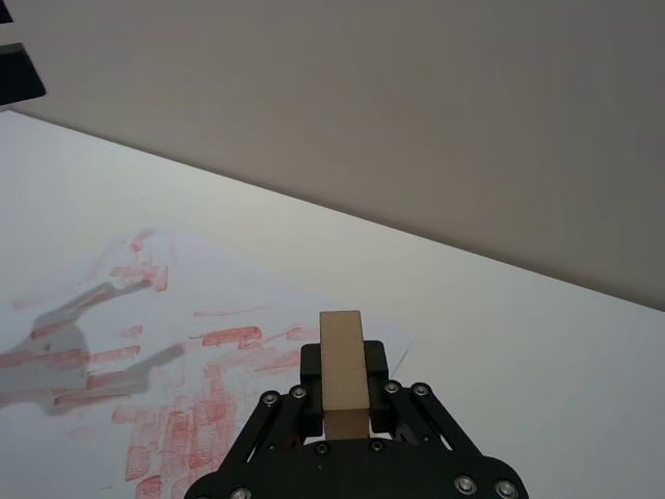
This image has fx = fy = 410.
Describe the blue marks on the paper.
The marks on the paper are red, not blue, and look streaky and patchy.
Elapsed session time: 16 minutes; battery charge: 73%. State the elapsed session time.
The elapsed session time is 16 minutes.
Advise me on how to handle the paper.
Lift it gently by an edge.
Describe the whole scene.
A black gripper holds a light wood-coloured block above a white surface. Below it lies white paper covered in streaky red marks, with a dark shadow falling across the left side. A plain greyish wall rises behind.
The spot at (25,427) is how far from the camera?
23.4 centimetres
